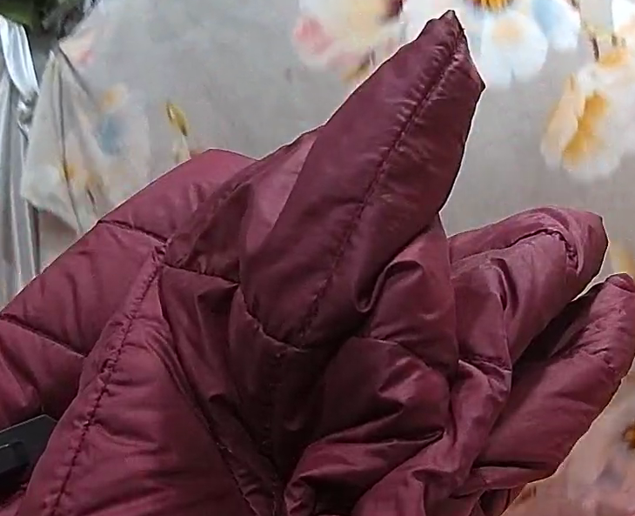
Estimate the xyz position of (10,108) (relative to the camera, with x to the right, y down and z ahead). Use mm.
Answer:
(-634, -338, 958)

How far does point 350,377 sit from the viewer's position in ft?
0.33

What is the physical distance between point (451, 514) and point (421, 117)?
8.0 centimetres

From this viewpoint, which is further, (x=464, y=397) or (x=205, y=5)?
(x=205, y=5)

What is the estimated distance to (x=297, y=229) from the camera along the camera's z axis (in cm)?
11.0

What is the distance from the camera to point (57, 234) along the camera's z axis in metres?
0.86

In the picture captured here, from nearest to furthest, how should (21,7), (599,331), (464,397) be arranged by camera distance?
(464,397)
(599,331)
(21,7)

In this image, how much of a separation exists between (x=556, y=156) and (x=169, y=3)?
66.3 cm

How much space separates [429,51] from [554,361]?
3.06 inches

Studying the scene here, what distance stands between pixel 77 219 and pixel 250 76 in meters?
0.39

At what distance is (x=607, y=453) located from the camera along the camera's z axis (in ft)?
1.98

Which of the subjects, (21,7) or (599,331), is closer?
(599,331)

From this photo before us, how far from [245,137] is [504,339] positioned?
2.274 ft

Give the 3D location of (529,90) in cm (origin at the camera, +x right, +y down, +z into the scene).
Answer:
(25.5, -21.7, 60.7)

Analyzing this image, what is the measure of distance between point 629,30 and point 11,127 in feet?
3.55

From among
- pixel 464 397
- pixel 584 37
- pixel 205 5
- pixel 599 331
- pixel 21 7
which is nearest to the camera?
pixel 464 397

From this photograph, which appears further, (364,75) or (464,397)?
(364,75)

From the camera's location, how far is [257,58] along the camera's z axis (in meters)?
0.75

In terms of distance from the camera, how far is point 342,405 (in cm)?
9.9

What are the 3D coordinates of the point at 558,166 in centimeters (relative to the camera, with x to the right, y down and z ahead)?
(28.8, -12.0, 59.9)

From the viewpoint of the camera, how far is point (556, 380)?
111 mm

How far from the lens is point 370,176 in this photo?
107 mm

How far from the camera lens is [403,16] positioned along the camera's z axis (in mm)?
658
